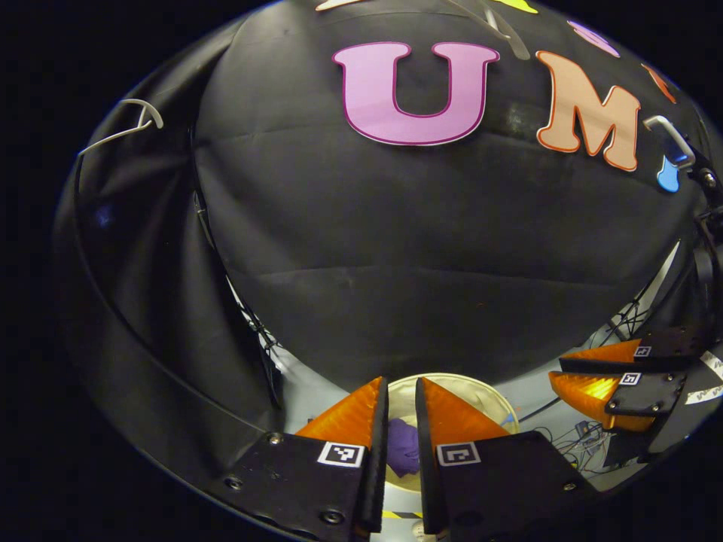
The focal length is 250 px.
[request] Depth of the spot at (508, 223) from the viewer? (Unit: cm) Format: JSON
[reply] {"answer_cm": 40.3}
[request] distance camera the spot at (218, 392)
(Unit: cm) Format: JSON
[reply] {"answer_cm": 41.8}
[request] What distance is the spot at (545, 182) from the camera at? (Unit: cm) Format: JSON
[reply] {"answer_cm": 34.0}
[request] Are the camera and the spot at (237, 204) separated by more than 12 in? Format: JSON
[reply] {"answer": true}
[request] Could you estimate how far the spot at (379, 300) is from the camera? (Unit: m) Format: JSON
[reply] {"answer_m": 0.518}
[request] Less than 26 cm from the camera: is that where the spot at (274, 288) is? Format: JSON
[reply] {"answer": false}
